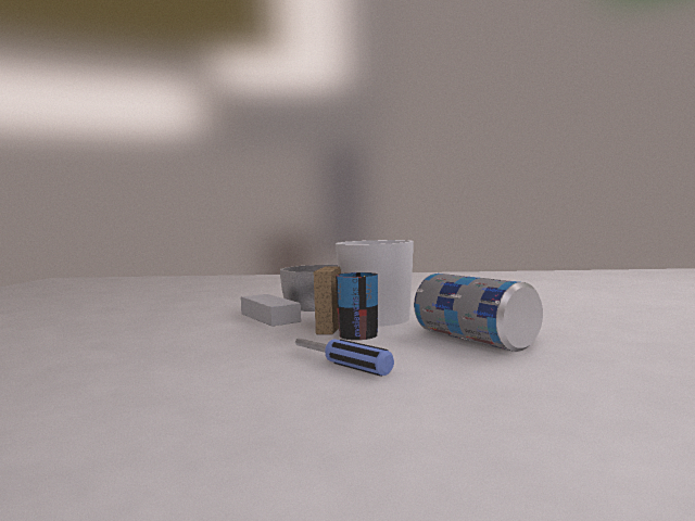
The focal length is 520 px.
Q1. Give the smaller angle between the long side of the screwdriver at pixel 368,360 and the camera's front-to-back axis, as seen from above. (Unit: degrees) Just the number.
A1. 44

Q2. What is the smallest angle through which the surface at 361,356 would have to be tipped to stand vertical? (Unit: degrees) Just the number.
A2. 23

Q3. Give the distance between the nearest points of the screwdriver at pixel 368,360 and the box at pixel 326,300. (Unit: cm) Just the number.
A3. 7

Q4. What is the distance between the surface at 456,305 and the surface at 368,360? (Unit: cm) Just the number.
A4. 13

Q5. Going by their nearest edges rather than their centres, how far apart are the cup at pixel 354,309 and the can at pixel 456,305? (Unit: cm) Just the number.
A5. 4

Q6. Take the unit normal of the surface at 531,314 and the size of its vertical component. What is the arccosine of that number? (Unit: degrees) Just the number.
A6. 90

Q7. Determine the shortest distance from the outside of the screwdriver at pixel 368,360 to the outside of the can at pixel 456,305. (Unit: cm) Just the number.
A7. 10

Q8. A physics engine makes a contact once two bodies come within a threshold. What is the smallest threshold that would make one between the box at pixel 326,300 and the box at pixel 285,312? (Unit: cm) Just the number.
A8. 4

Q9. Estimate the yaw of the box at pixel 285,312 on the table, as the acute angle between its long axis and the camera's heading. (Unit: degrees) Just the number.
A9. 32

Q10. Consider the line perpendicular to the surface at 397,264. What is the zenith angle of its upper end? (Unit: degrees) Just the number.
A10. 87

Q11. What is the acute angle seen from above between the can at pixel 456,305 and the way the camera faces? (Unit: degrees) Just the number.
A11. 34

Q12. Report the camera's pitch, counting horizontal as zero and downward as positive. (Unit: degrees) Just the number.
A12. 5

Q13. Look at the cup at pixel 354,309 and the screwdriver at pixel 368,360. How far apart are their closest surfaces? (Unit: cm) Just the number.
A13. 6

